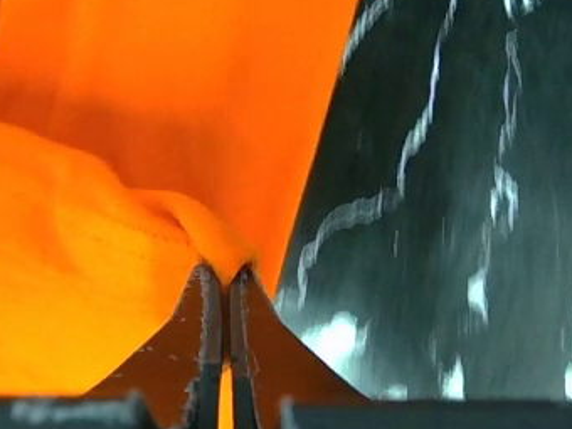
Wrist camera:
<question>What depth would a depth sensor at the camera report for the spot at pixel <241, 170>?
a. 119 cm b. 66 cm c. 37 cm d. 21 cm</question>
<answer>d. 21 cm</answer>
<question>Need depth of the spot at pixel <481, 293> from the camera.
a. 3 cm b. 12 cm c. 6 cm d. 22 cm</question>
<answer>d. 22 cm</answer>
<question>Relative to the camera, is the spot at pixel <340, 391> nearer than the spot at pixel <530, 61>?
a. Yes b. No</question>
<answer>a. Yes</answer>
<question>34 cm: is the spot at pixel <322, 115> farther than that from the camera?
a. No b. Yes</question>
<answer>a. No</answer>
